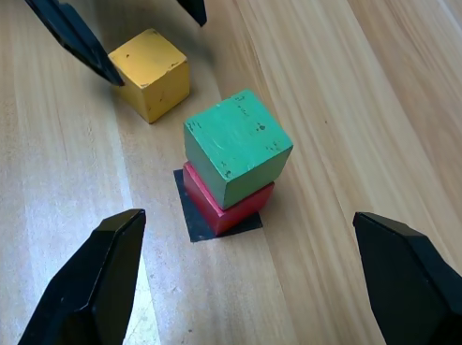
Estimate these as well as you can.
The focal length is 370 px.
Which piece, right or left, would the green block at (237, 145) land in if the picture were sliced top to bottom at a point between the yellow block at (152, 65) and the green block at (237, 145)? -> Right.
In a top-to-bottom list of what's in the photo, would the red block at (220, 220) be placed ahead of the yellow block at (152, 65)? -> No.
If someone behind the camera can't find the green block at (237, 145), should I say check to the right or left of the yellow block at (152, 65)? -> Right.
